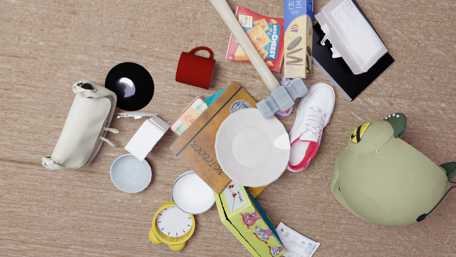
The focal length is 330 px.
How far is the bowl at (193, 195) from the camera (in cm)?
86.0
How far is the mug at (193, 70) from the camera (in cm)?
79.5
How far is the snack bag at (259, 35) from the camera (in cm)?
79.5
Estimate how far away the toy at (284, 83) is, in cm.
82.7
